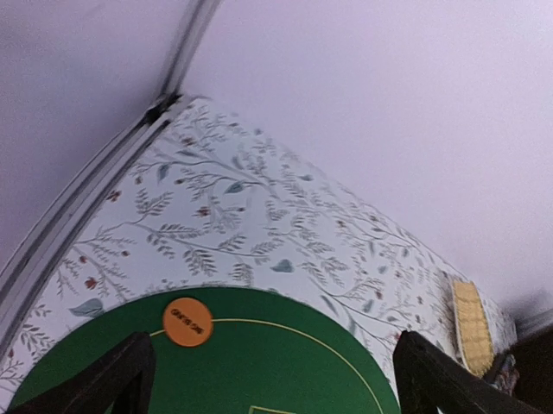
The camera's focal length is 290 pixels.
the orange token located at (187, 323) ahead of fingertips along the approach axis ... 12.0 centimeters
fingertip-to-orange token located at (187, 323) lateral offset ... Left by 8.3 centimeters
